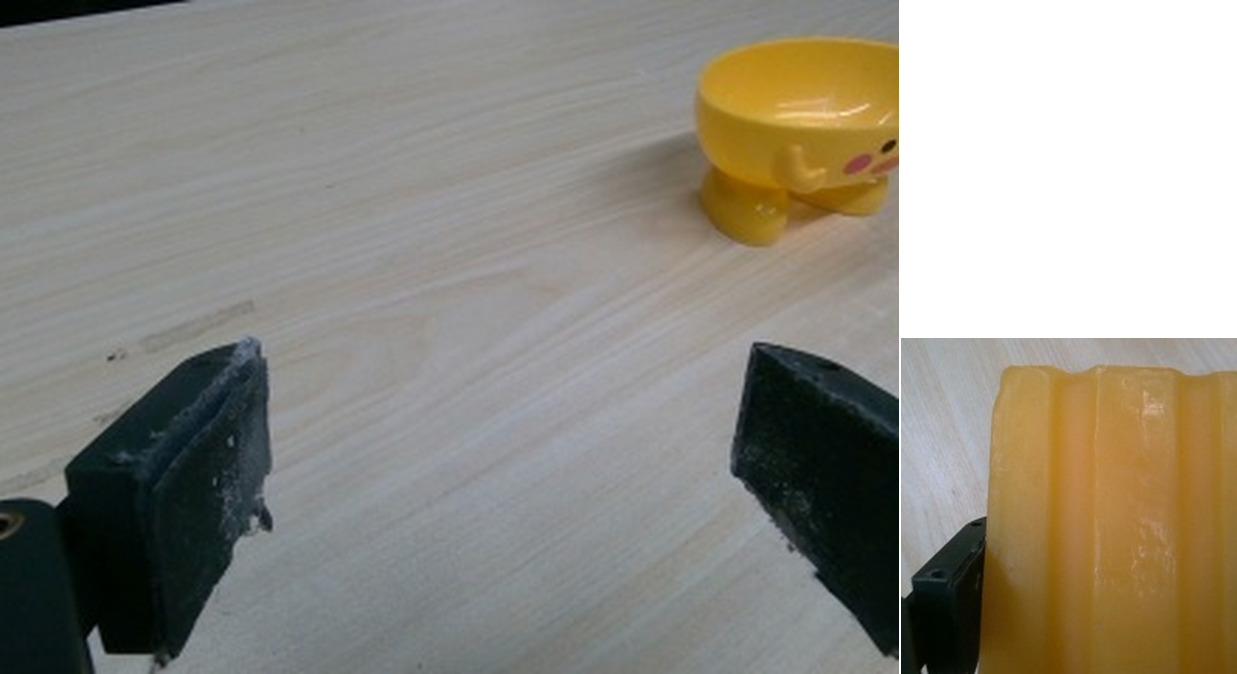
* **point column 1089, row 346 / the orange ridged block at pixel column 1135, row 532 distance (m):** 0.111
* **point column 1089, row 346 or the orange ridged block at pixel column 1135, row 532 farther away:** point column 1089, row 346
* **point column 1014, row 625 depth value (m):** 0.074
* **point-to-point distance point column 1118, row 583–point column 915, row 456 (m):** 0.116
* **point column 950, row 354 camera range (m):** 0.156
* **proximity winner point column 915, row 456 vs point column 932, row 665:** point column 932, row 665
